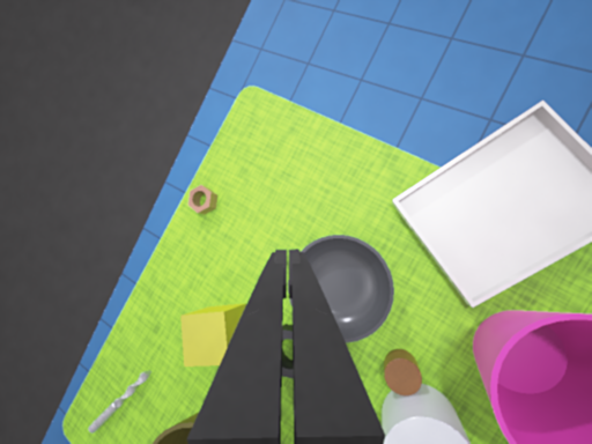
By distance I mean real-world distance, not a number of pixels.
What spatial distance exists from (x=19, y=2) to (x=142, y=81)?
118.3 centimetres

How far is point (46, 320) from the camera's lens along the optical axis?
140.3cm

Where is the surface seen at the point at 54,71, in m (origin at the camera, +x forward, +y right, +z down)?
(1.576, -1.325, -0.829)

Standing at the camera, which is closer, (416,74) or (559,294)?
(559,294)

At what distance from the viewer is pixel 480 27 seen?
249mm

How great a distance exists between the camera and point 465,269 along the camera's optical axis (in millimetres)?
230

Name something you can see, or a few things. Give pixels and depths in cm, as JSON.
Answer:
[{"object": "tray", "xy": [505, 205], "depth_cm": 22.7}, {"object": "block", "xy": [208, 333], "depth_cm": 24.4}, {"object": "cylinder", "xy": [402, 372], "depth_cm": 21.6}, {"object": "cup", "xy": [538, 375], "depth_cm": 20.9}, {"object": "nut", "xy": [197, 198], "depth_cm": 30.5}, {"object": "bowl", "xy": [353, 283], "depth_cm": 25.2}]

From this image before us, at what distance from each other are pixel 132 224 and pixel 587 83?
4.827 feet

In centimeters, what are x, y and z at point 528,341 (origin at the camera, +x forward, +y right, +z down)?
(21.3, 17.3, 8.9)

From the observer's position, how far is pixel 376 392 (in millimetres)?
242

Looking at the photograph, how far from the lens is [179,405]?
0.29m

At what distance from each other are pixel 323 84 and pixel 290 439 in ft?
1.10

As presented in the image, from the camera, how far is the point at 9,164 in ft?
5.25

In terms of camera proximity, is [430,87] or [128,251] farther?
[128,251]

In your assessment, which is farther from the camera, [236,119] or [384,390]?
[236,119]

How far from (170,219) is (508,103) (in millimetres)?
339

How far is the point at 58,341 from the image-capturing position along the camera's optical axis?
136.8 cm

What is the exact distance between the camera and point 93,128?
1.45m
